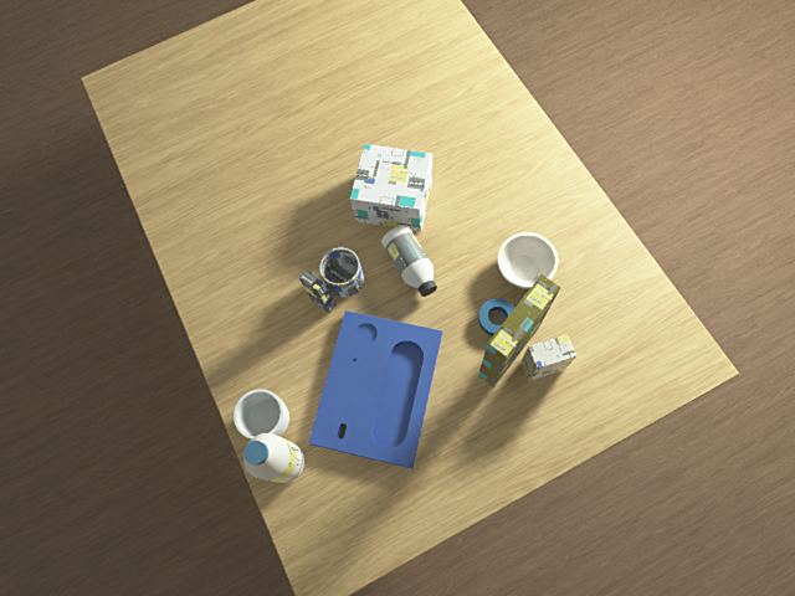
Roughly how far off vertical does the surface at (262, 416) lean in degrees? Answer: 90 deg
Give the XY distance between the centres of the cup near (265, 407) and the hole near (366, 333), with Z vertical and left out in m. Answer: 0.205 m
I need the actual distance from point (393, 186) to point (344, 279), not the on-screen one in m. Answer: 0.176 m
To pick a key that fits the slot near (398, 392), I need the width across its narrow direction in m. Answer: 0.054 m
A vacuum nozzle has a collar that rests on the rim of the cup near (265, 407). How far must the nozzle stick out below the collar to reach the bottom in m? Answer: 0.052 m
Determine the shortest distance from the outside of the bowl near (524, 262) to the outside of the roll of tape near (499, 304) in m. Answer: 0.027 m
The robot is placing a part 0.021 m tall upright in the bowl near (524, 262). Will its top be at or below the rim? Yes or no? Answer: yes
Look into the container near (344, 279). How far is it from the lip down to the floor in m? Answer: 0.060 m
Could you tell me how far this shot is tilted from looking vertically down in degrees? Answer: 20 deg
